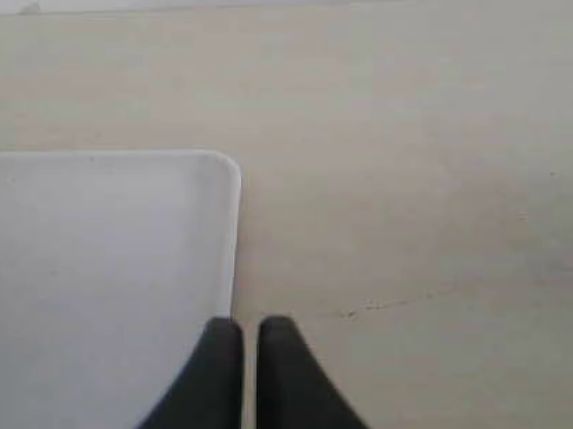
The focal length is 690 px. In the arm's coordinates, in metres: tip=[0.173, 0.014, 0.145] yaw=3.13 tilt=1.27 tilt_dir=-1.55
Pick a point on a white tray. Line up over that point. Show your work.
White tray: pixel (53, 295)
Spot straight below the gripper: below the picture
Error right in the picture ≈ -0.116 m
Error up in the picture ≈ 0.174 m
Picture right, in the arm's axes = (cos(yaw), sin(yaw)) = (cos(3.13), sin(3.13)) = (-1.000, 0.012)
Picture up, in the arm's axes = (-sin(yaw), cos(yaw)) = (-0.012, -1.000)
Move = error right × picture right + error up × picture up = -0.116 × (-1.000, 0.012) + 0.174 × (-0.012, -1.000) = (0.114, -0.175) m
New position = tip + move = (0.173, 0.014) + (0.114, -0.175) = (0.287, -0.161) m
Length of the move = √(0.114² + (-0.175)²) = 0.209 m
Lined up to begin with (within 0.02 m)? 0.209 ≥ 0.02, so no
